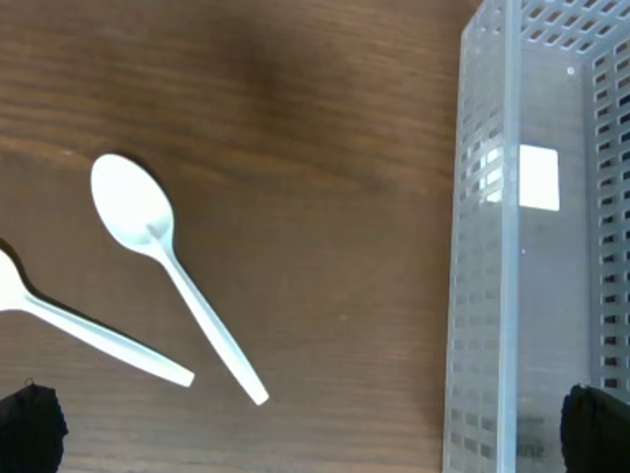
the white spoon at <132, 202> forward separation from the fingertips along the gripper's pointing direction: 22 cm
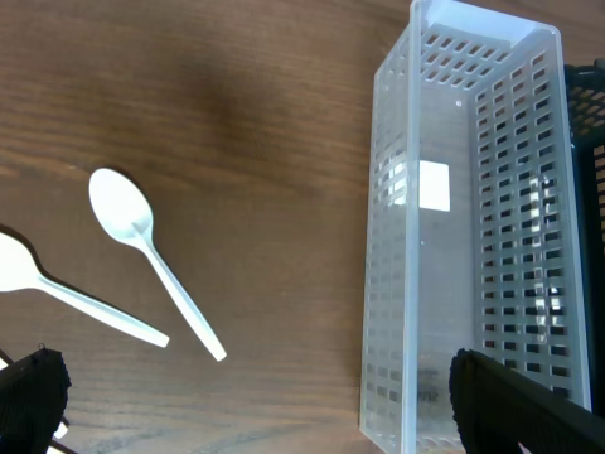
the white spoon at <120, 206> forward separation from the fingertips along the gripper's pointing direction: 22 cm
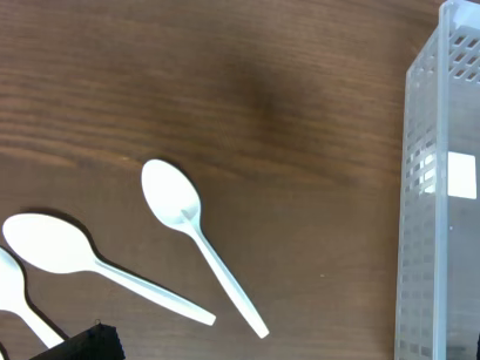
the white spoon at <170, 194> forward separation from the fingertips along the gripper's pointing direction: 22 cm
